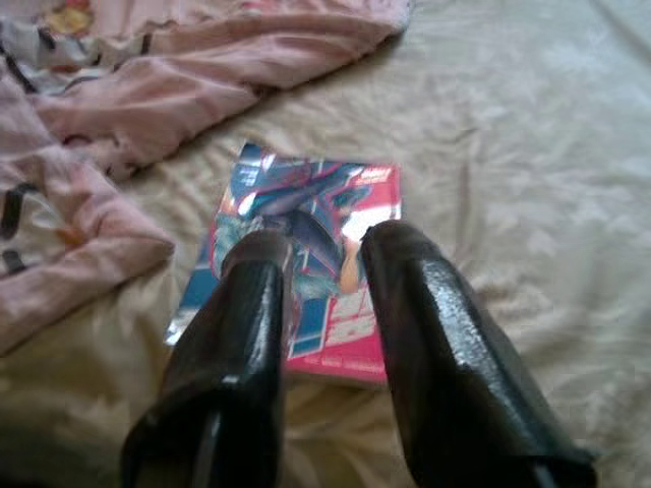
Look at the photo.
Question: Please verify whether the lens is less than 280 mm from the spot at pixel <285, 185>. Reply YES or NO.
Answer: NO

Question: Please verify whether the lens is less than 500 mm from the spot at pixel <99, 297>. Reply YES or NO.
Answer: YES

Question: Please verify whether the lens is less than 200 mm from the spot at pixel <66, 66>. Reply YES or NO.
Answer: NO

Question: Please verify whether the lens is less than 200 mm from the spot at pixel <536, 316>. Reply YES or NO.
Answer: NO

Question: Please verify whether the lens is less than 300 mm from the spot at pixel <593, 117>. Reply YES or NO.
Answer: NO

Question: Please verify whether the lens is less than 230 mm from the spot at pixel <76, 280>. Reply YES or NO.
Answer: NO

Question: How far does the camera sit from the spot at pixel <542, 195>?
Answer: 369 mm

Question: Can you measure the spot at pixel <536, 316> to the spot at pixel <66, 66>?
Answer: 552 mm

